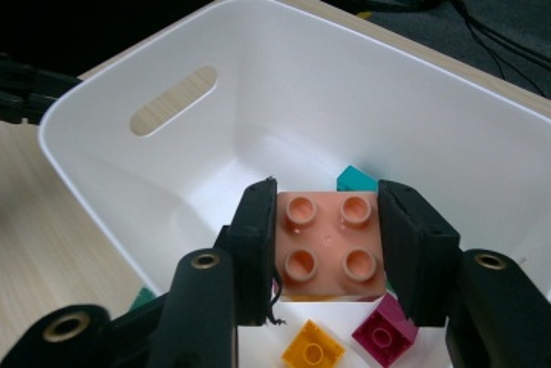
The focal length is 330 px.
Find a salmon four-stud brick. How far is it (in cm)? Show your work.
Location: (326, 249)
Edges: (331, 192), (331, 299)
Size in pixels = 299 - 192 = 107 px
Real size ≈ 3.2 cm
Distance = focal length × real size / size in pixels = 330 × 3.2 / 107 = 9.9 cm
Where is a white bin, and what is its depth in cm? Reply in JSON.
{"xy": [464, 115], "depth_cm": 19.6}
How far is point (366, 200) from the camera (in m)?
0.099
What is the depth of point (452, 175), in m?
0.232
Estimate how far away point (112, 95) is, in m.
0.221
